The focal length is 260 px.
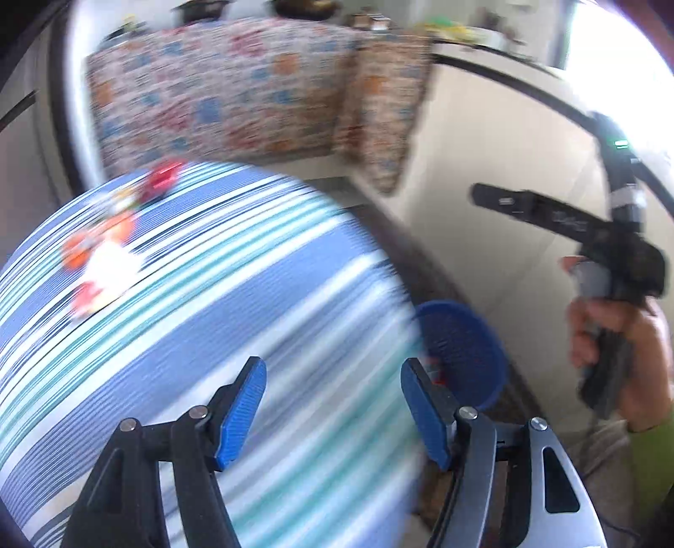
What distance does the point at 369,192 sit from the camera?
1058 mm

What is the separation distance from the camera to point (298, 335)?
203 millimetres

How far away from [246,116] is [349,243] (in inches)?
30.79

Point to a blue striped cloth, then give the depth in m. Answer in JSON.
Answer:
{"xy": [235, 270], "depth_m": 0.235}

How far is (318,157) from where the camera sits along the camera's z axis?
3.316 ft

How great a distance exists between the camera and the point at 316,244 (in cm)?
27.6

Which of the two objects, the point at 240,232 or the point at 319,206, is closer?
the point at 240,232

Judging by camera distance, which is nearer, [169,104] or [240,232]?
[240,232]

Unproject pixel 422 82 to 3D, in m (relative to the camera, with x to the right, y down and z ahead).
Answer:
(0.279, -0.642, 0.575)

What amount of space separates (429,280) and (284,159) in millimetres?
751

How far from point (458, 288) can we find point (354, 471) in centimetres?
75.9

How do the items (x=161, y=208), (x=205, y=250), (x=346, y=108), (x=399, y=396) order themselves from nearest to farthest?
(x=399, y=396) < (x=205, y=250) < (x=161, y=208) < (x=346, y=108)

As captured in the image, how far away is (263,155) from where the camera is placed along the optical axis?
0.887m

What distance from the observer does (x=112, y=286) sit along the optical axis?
18.2 centimetres

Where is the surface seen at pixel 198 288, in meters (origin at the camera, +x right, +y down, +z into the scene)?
(-0.124, 0.000, 0.214)

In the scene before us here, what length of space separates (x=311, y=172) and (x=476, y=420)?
115.9cm

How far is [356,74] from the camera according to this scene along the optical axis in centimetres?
71.7

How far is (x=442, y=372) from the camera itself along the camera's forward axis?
0.631 meters
